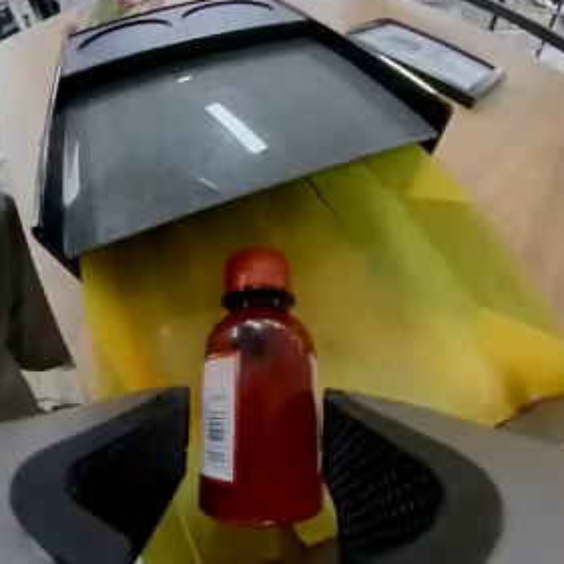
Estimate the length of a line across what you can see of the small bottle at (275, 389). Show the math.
Actual span ≈ 3.8 cm
Endpoints: (203, 389), (318, 389)
Span in the image = 318 − 203 = 115 px
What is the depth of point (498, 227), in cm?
18.9
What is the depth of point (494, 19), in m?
1.27
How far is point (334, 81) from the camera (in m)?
0.18
